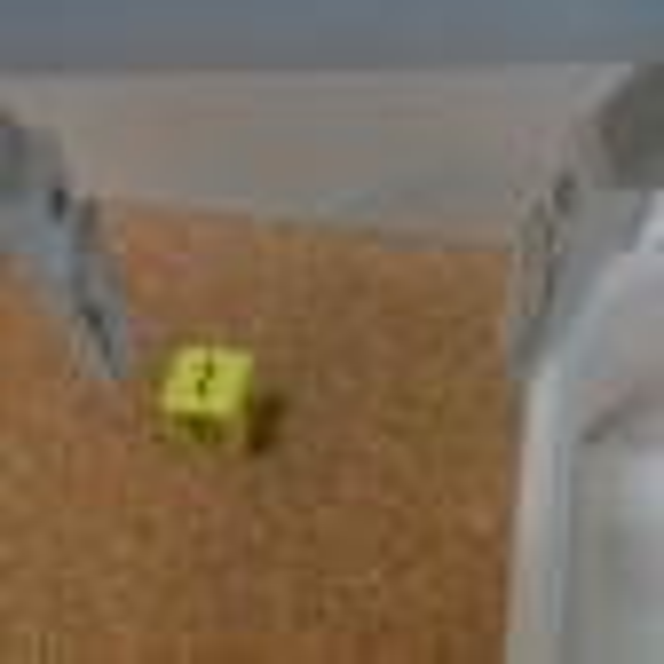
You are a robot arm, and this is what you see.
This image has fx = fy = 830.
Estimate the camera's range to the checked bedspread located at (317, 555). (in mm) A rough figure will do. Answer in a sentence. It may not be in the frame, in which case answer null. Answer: null
Give a pixel on the yellow block, and its distance along the optical axis in mm. It may not be in the frame, in which case answer null. Answer: (209, 391), 367 millimeters
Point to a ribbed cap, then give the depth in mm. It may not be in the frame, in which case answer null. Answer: null
